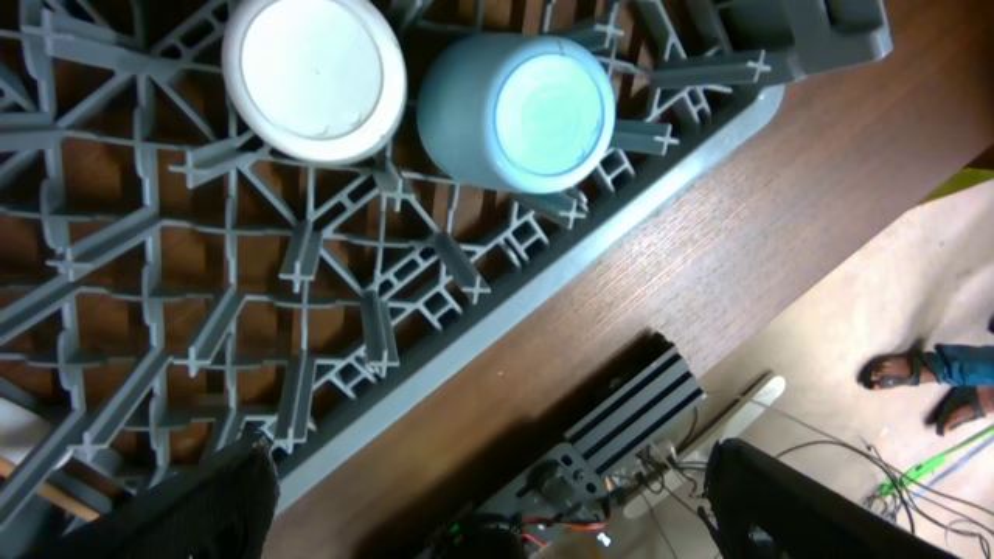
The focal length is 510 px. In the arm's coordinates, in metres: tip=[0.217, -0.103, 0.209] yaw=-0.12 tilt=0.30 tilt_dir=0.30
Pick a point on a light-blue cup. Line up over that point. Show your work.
Light-blue cup: pixel (516, 101)
Going straight down, the gripper lands at: (395, 234)
Gap right in the picture ≈ 0.038 m
Gap up in the picture ≈ 0.068 m
Picture right, in the arm's axes = (cos(yaw), sin(yaw)) = (cos(-0.12), sin(-0.12)) = (0.993, -0.120)
Picture up, in the arm's axes = (-sin(yaw), cos(yaw)) = (0.120, 0.993)
Move = gap right · picture right + gap up · picture up = 0.038 · (0.993, -0.120) + 0.068 · (0.120, 0.993) = (0.046, 0.063) m
Target = tip + move = (0.217, -0.103) + (0.046, 0.063) = (0.263, -0.040) m
Length of the move = √(0.046² + 0.063²) = 0.078 m
Lined up before the move (within 0.02 m)? 0.078 ≥ 0.02, so no
